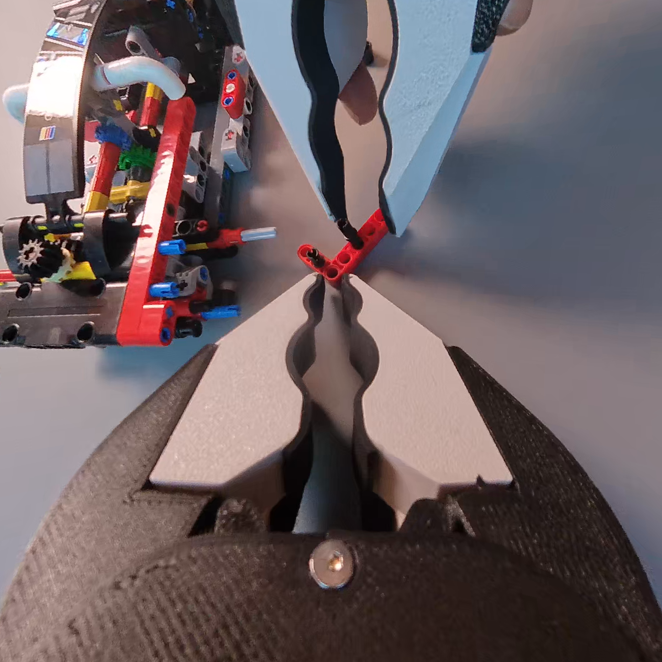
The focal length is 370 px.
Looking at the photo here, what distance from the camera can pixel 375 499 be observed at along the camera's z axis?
134 millimetres

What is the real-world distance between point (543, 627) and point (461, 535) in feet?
0.052

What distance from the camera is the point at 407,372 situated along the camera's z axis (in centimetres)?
8.8

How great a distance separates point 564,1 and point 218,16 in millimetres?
176

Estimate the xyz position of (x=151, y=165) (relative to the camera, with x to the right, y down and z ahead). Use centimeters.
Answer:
(-8.3, -7.7, 16.7)

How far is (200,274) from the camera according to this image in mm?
154

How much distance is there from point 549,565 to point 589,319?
0.104 metres

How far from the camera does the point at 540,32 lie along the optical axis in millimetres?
162

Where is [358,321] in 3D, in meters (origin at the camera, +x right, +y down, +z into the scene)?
(0.008, -0.004, 0.105)

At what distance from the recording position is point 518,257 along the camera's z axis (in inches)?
5.58

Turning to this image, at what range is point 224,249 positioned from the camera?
0.164 metres

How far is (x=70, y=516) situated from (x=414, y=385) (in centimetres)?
6.8

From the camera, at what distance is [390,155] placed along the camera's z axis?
0.361ft

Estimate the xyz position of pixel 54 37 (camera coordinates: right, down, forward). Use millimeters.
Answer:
(-104, -111, 133)

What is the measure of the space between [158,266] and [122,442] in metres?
0.075

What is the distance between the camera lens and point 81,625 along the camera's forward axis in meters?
0.047

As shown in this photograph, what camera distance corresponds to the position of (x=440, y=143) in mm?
105

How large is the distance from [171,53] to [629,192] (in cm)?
21.7
